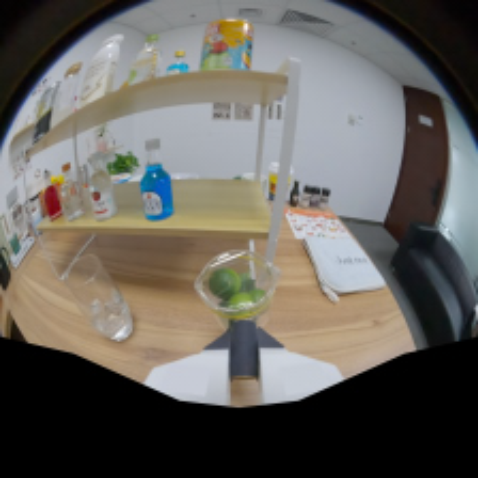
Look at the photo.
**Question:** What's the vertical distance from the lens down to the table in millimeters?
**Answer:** The camera is 268 millimeters above the table.

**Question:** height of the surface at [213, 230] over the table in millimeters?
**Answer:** The surface at [213, 230] is 158 millimeters above the table.

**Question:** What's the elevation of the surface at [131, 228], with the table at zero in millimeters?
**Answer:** Measured up from the table, the surface at [131, 228] is at 157 millimeters.

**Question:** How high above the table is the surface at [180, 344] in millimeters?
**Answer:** Relative to the table, the height of the surface at [180, 344] is 0 millimeters.

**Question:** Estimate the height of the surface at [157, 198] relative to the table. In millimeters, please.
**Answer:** Measured up from the table, the surface at [157, 198] is at 189 millimeters.

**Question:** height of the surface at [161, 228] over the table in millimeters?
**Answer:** Relative to the table, the height of the surface at [161, 228] is 158 millimeters.

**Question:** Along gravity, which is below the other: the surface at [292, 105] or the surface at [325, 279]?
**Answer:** Of the surface at [292, 105] and the surface at [325, 279], the surface at [325, 279] is lower.

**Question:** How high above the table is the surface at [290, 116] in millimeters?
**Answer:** The surface at [290, 116] is 283 millimeters above the table.

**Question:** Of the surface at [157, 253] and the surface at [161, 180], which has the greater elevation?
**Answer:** The one that's higher is the surface at [161, 180].

